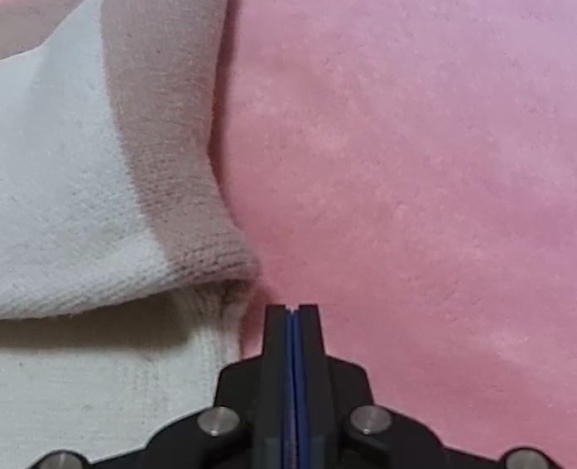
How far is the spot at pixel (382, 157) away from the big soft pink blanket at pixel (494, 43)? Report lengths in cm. 7.7
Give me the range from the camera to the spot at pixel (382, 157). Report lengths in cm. 16.1
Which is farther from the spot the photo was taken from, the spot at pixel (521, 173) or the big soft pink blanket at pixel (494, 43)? big soft pink blanket at pixel (494, 43)
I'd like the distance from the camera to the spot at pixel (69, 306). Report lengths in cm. 12.7
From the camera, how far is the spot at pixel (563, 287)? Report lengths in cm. 12.9
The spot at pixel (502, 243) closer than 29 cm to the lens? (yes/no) yes
